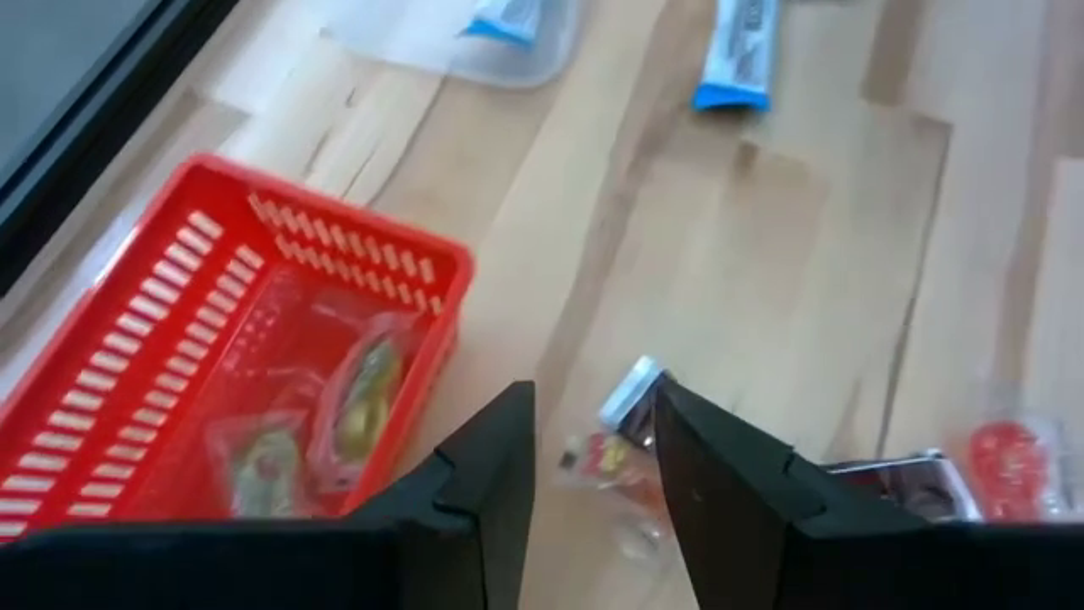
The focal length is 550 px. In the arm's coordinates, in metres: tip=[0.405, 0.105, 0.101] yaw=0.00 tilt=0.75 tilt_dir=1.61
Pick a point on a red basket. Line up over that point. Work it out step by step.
Red basket: at (222, 366)
Spot straight below the gripper: (584, 469)
Offset right in the picture ≈ -0.142 m
Offset up in the picture ≈ 0.039 m
Picture right, in the arm's axes = (cos(yaw), sin(yaw)) = (cos(0.00), sin(0.00)) = (1.000, 0.000)
Picture up, in the arm's axes = (-sin(yaw), cos(yaw)) = (0.000, 1.000)
Move = offset right × picture right + offset up × picture up = -0.142 × (1.000, 0.000) + 0.039 × (0.000, 1.000) = (-0.142, 0.039) m
Goal = tip + move = (0.405, 0.105) + (-0.142, 0.039) = (0.263, 0.144) m
Distance to move = √((-0.142)² + 0.039²) = 0.147 m
Lined up before moving (within 0.02 m)? 0.147 ≥ 0.02, so no
